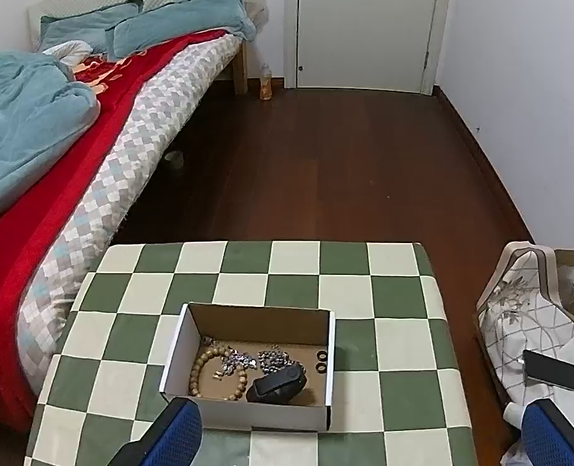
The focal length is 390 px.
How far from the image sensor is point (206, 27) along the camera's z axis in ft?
5.742

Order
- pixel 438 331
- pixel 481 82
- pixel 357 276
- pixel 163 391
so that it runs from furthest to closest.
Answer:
pixel 481 82 > pixel 357 276 > pixel 438 331 > pixel 163 391

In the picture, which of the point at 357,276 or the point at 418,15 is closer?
the point at 357,276

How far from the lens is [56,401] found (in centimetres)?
43.2

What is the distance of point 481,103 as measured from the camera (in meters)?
1.603

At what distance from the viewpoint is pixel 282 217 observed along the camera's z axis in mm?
1404

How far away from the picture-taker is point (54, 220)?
2.191ft

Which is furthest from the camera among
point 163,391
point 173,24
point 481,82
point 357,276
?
point 173,24

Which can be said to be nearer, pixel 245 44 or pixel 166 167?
pixel 166 167

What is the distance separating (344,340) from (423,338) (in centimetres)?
10.6

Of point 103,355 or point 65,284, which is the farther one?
point 65,284

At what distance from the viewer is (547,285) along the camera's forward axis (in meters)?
0.794

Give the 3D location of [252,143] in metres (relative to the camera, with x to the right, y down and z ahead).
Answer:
(-0.174, -0.435, 1.841)

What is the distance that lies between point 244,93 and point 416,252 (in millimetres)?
2056

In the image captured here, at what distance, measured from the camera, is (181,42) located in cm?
159.6

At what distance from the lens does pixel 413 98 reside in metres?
2.283

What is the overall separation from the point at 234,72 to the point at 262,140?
2.382 feet

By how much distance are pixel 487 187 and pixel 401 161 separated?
1.325ft

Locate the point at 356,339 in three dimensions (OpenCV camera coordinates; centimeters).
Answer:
(8.9, 13.9, 48.4)

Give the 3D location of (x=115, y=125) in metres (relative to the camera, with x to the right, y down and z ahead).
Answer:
(-0.474, -0.302, 0.957)

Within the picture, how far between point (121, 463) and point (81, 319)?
0.546 metres

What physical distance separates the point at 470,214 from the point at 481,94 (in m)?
0.666

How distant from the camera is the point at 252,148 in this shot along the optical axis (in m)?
1.799
